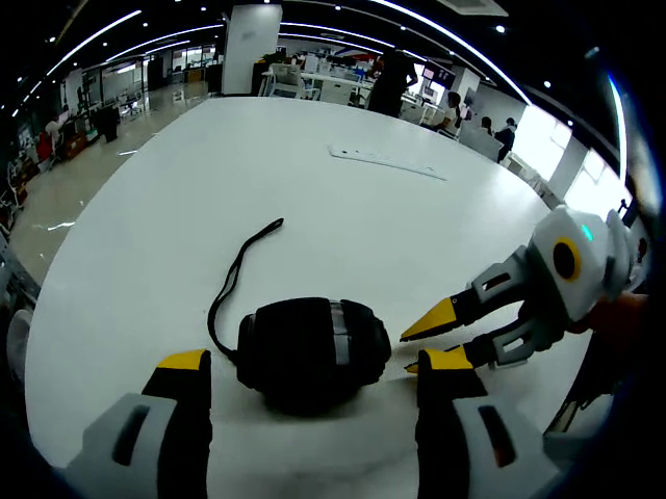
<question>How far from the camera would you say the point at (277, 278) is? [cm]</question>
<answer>20.1 centimetres.</answer>
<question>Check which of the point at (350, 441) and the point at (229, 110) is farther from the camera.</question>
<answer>The point at (229, 110).</answer>
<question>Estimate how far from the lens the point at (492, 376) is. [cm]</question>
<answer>16.1 centimetres.</answer>
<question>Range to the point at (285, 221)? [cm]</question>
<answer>25.1 centimetres.</answer>
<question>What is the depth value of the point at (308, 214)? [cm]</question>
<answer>26.7 centimetres.</answer>
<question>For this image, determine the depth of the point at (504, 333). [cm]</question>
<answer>11.1 centimetres.</answer>
